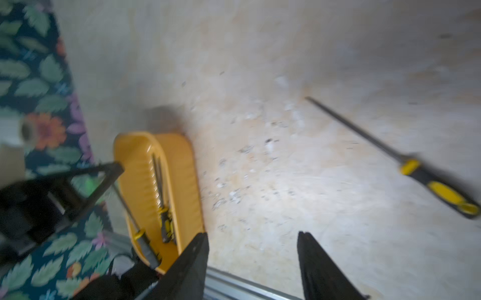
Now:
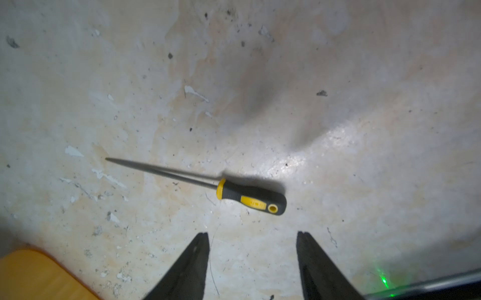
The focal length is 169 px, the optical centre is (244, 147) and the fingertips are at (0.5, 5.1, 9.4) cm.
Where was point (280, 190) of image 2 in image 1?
[473, 195]
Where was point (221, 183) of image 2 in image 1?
[415, 161]
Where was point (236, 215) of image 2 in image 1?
[396, 198]
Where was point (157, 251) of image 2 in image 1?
[283, 191]
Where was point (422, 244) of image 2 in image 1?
out of view
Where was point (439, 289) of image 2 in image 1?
out of view
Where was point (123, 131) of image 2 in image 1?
[342, 81]
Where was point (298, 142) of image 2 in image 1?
out of view
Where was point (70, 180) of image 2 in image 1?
[259, 101]
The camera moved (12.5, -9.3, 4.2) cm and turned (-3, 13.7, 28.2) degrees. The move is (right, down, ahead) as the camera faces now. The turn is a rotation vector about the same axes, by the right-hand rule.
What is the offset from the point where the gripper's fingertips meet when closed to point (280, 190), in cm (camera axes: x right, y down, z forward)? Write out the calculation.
Same point in image 1: (473, 195)
Lens distortion: small
Without the rotation = (473, 195) rotated by (3, -13.7, -28.2) degrees = (381, 97)
Disparity in x = 381 - 280 = 101 px
Pixels from centre = 381 - 244 = 137 px
Depth = (focal length · move right - pixels from centre · move ahead) / disparity = (169 · 12.5 - 137 · 4.2) / 101 = (2112.5 - 575.4) / 101 = 1537.1 / 101 = 15.2 cm
Right of the camera ≈ 3.2 cm
Down from the camera ≈ 3.6 cm
From the fingertips = (right, down, depth) - fingertips = (3.2, 3.6, 15.2) - (0.5, 5.1, 9.4) = (2.7, -1.5, 5.8) cm
Between the fingers? no
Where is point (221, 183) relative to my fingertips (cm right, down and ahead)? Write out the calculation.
Same point in image 1: (415, 161)
Lens distortion: small
Without the rotation = (415, 161) rotated by (3, -13.7, -28.2) degrees = (338, 91)
Disparity in x = 338 - 221 = 117 px
Pixels from centre = 338 - 244 = 94 px
Depth = (focal length · move right - pixels from centre · move ahead) / disparity = (169 · 12.5 - 94 · 4.2) / 117 = (2112.5 - 394.8) / 117 = 1717.7 / 117 = 14.7 cm
Right of the camera ≈ -2.0 cm
Down from the camera ≈ 2.9 cm
From the fingertips = (right, down, depth) - fingertips = (-2.0, 2.9, 14.7) - (0.5, 5.1, 9.4) = (-2.5, -2.2, 5.3) cm
Between the fingers? no
